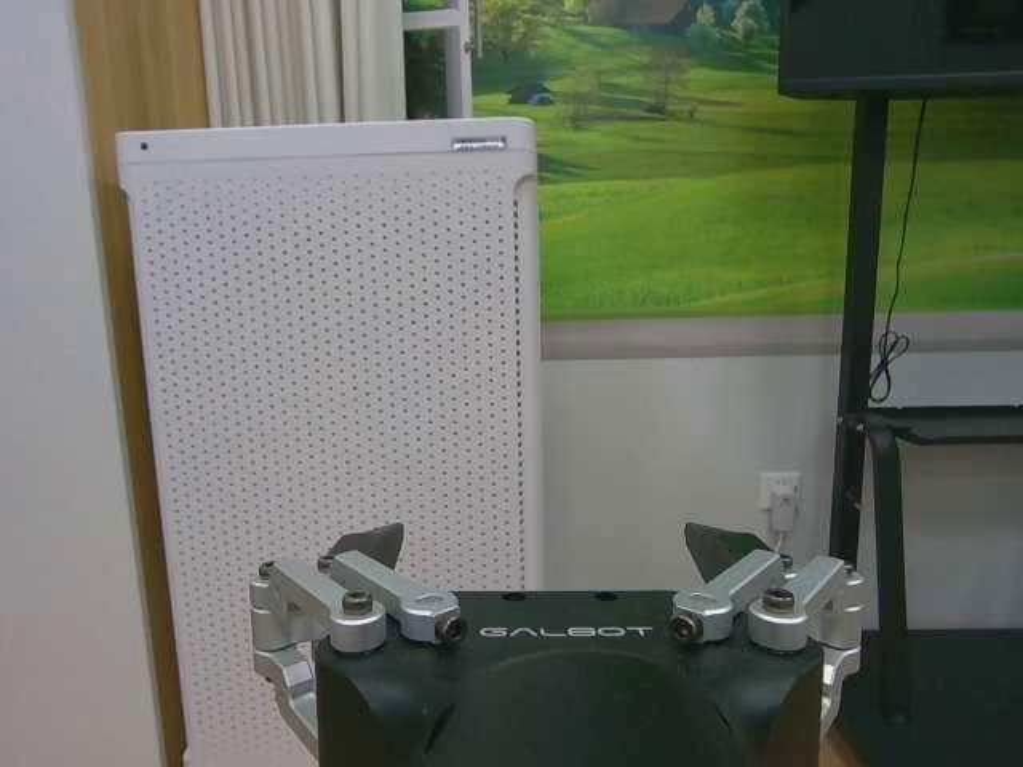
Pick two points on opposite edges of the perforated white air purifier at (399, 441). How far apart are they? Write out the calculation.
Physical size ~ 53.7 cm
Edges: (156, 451), (538, 436)
Apparent size = sqrt((538 - 156)**2 + (451 - 436)**2) = 382 px
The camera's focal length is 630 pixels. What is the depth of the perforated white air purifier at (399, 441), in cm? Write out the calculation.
Distance = focal length * physical size / apparent size = 630 * 53.7 / 382 = 88.6 cm
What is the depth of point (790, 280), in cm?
129.2
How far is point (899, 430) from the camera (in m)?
1.128
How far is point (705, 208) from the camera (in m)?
1.278
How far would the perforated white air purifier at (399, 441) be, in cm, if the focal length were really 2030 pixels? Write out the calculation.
Distance = focal length * physical size / apparent size = 2030 * 53.7 / 382 = 285.4 cm
